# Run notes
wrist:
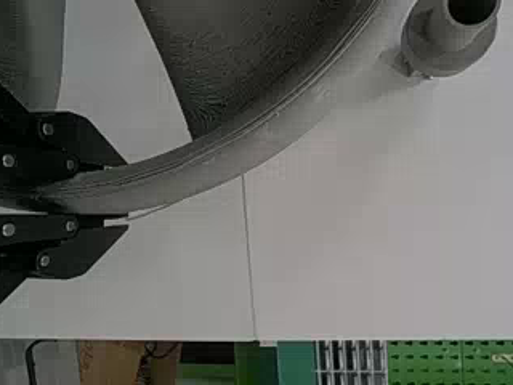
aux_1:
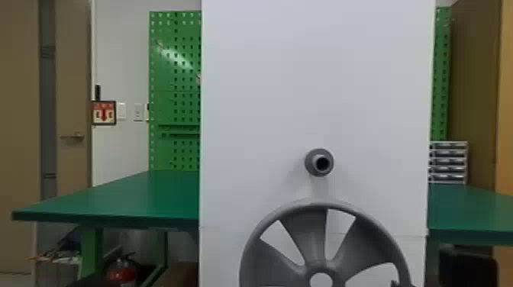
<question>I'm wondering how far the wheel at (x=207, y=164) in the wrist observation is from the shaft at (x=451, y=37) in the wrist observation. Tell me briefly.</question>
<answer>Close to 23.6 cm.</answer>
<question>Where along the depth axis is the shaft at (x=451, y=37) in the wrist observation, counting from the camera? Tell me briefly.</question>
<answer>The camera is 24.8 cm from the shaft at (x=451, y=37) in the wrist observation.</answer>
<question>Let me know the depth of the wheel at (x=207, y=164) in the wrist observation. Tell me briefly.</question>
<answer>It's 10.9 cm away.</answer>
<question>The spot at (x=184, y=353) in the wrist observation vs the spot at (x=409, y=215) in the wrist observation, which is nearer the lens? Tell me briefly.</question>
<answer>That's the spot at (x=409, y=215) in the wrist observation.</answer>
